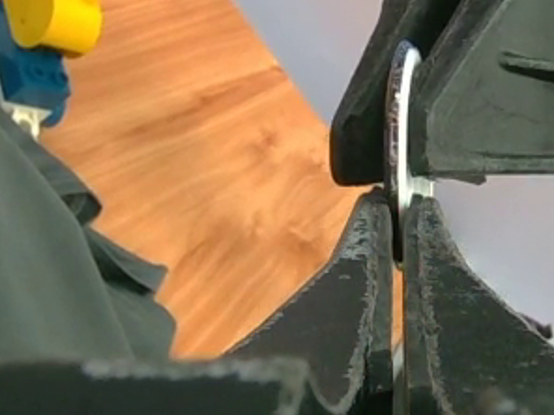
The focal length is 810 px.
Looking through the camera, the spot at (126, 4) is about 0.66 meters away.
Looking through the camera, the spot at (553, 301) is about 0.84 meters away.
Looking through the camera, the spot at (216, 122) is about 0.66 meters away.
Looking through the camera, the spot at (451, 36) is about 0.15 meters away.
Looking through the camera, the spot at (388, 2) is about 0.18 meters away.
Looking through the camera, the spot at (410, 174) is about 0.14 meters away.
